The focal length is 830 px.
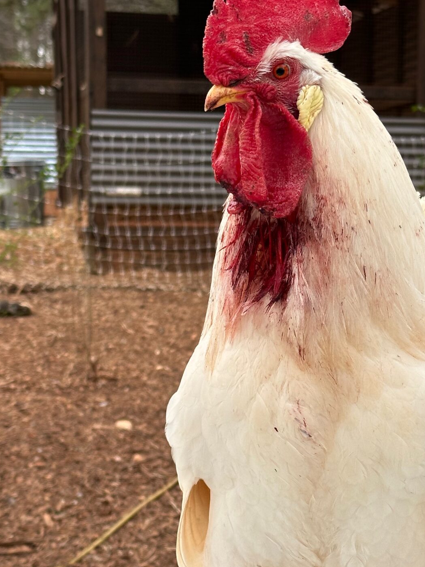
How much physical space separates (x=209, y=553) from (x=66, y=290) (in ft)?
24.3

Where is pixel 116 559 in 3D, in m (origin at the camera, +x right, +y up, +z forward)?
(-0.48, -1.38, 4.12)

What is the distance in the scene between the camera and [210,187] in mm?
9843

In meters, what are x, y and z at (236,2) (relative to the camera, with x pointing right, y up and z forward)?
(0.05, 0.56, 1.74)

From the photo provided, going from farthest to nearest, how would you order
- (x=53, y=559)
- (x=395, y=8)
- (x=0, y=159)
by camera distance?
(x=395, y=8), (x=0, y=159), (x=53, y=559)

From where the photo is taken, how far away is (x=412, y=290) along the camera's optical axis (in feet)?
5.62

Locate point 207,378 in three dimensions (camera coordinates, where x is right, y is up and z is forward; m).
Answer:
(-0.01, -0.20, 1.72)

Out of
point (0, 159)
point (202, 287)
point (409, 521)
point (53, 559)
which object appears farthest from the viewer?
point (202, 287)

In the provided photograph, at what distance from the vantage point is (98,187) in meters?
9.90

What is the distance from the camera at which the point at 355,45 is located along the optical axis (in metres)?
12.2

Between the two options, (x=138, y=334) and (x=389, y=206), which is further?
(x=138, y=334)

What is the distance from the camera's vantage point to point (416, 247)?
174 centimetres

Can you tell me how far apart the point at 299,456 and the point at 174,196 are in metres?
8.43

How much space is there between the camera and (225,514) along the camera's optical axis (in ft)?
5.70

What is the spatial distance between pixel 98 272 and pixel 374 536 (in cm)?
809

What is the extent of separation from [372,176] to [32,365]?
5353 mm

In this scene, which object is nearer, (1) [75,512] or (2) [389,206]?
(2) [389,206]

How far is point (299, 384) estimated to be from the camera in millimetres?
1613

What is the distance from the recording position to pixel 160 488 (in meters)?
4.74

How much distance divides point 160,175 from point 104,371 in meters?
3.85

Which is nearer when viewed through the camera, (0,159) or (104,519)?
(104,519)

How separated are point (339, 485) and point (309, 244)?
48cm

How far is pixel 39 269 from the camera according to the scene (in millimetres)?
9823
